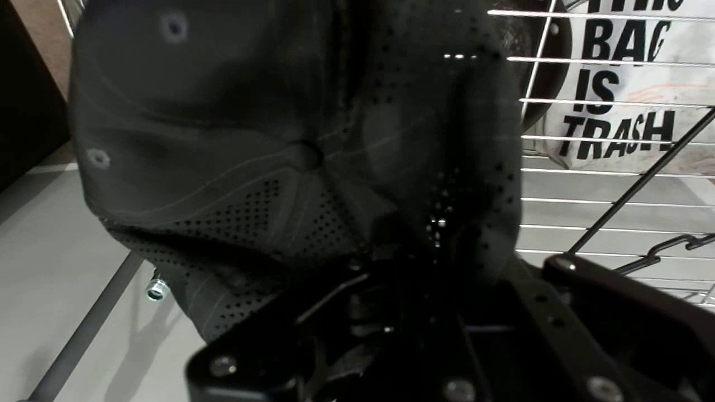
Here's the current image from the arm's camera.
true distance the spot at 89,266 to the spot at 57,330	0.188 m.
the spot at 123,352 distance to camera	0.759 m.
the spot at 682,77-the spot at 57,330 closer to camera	The spot at 682,77.
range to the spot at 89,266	0.978 m.
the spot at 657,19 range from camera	0.499 m.
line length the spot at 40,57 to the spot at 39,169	0.380 m.
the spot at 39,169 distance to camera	1.415 m.
